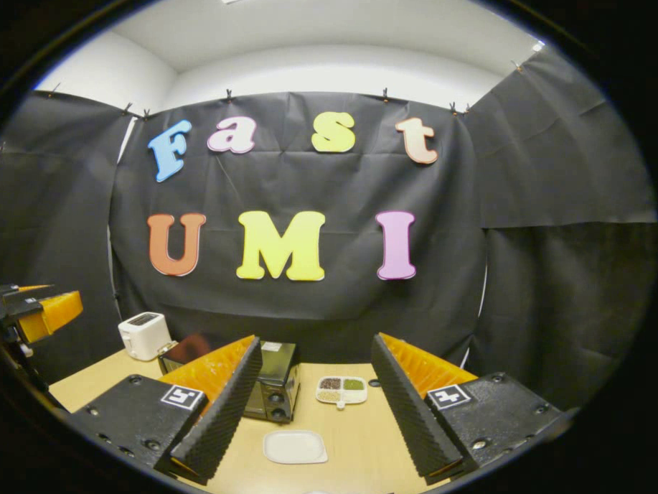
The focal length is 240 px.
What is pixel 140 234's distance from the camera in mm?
811

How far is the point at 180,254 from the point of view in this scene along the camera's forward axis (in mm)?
854

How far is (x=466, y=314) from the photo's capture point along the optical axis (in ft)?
2.836

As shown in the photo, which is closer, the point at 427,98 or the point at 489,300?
the point at 489,300

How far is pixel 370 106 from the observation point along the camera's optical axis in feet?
3.110

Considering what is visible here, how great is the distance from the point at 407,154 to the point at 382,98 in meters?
0.422

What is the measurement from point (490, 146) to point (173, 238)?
4.994ft

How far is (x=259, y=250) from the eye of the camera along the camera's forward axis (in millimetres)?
905

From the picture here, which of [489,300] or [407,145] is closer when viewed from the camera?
[489,300]

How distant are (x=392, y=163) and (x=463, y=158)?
39.2 centimetres

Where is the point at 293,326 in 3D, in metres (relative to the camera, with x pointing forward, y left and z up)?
(0.867, 0.138, -0.363)

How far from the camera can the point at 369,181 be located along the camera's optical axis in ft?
3.042

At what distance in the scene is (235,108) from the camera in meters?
0.918

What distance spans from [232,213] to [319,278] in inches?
18.70

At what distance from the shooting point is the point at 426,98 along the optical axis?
0.950 m

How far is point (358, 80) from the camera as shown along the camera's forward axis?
96.5cm

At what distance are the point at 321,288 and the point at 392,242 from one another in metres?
0.354

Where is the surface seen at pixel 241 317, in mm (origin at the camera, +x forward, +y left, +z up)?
(852, 356, -330)

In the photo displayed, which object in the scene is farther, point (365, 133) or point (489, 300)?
point (365, 133)

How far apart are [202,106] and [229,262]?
3.234 feet

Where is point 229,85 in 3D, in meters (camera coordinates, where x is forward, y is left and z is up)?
(0.948, 0.577, 1.113)
